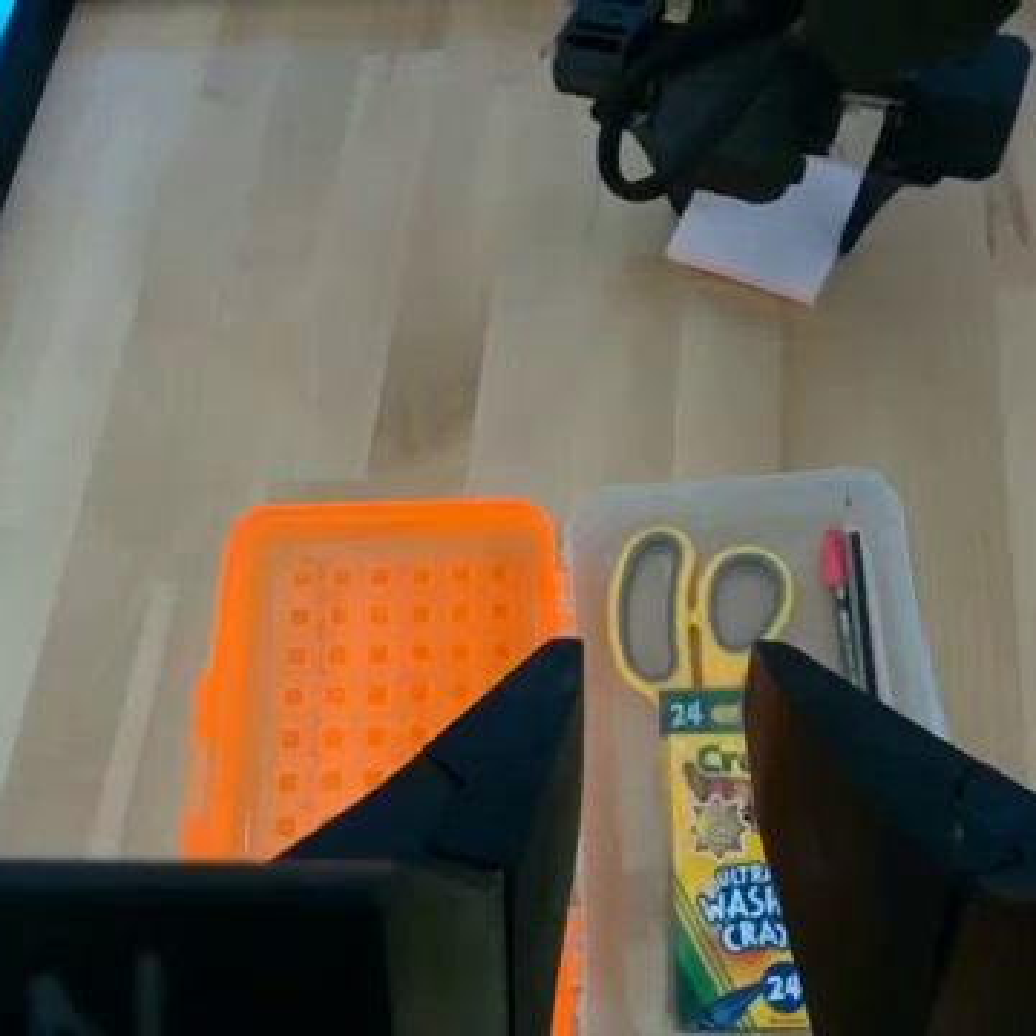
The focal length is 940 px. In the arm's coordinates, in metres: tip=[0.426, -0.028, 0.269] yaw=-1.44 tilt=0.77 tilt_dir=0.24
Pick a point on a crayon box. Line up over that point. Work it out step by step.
Crayon box: pixel (729, 861)
Going straight down, the gripper lands at: (693, 855)
Error right in the picture ≈ 0.012 m
Error up in the picture ≈ -0.003 m
Picture right, in the arm's axes = (cos(yaw), sin(yaw)) = (cos(-1.44), sin(-1.44)) = (0.130, -0.991)
Picture up, in the arm's axes = (-sin(yaw), cos(yaw)) = (0.991, 0.130)
Move = error right × picture right + error up × picture up = 0.012 × (0.130, -0.991) + (-0.003) × (0.991, 0.130) = (-0.001, -0.012) m
New position = tip + move = (0.426, -0.028) + (-0.001, -0.012) = (0.425, -0.040) m
Distance to move = √((-0.001)² + (-0.012)²) = 0.012 m
Lined up already (within 0.02 m)? 0.012 < 0.02, so yes
